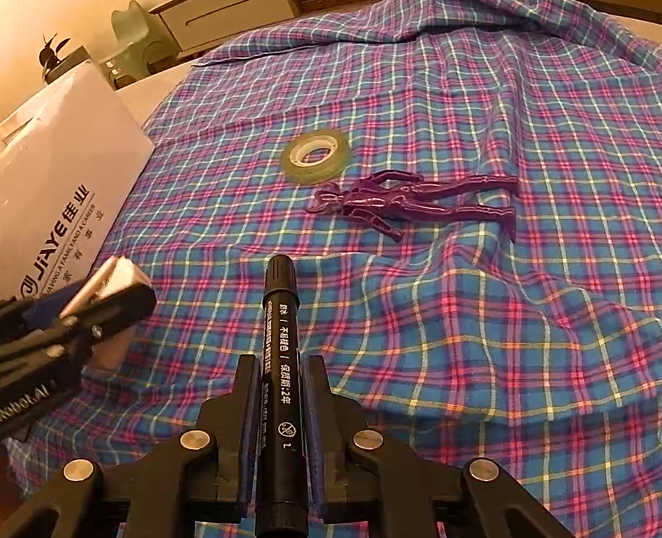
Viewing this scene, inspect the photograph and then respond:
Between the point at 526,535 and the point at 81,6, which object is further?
the point at 81,6

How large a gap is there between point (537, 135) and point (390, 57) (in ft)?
0.532

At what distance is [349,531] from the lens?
0.409ft

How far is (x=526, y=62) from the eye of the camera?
255 millimetres

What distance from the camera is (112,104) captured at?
284 mm

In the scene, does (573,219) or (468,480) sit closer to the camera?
(468,480)

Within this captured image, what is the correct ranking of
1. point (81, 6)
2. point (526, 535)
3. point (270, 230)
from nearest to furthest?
point (526, 535), point (270, 230), point (81, 6)

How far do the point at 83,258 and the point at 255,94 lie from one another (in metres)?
0.226

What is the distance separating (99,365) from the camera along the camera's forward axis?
0.157m

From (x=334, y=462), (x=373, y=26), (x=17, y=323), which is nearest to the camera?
(x=334, y=462)

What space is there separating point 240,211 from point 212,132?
0.404 ft

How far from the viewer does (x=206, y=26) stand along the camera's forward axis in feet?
4.447

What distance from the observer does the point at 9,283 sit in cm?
18.8

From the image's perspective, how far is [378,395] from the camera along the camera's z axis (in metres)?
0.134

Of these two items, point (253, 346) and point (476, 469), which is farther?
point (253, 346)

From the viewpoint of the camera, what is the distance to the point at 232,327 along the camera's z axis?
19.7cm

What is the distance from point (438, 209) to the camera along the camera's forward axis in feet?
0.586

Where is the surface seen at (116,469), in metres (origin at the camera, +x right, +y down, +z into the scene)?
(-0.046, 0.045, 0.066)

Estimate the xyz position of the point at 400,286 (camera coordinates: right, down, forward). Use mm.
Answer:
(29, 7, 158)

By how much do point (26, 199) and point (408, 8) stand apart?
1.275ft

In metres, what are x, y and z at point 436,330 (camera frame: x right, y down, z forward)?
(0.041, 0.023, 0.141)

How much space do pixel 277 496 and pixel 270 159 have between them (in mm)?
237

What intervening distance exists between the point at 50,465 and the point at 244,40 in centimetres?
47.1
